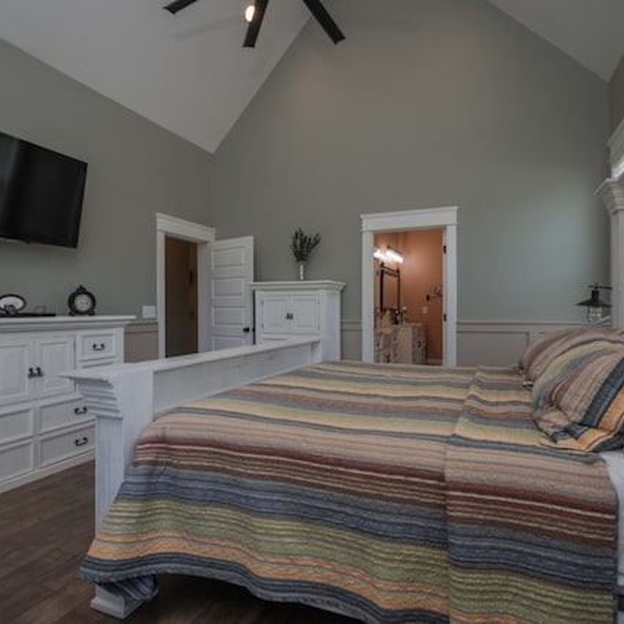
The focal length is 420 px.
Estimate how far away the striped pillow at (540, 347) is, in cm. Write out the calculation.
Edge pixels: (519, 368), (570, 326)
Physical size ~ 34.5 cm
Size in pixels = sqrt((570 - 519)**2 + (368 - 326)**2) = 66 px
Distance from the camera = focal length * physical size / size in pixels = 420 * 34.5 / 66 = 219.5 cm
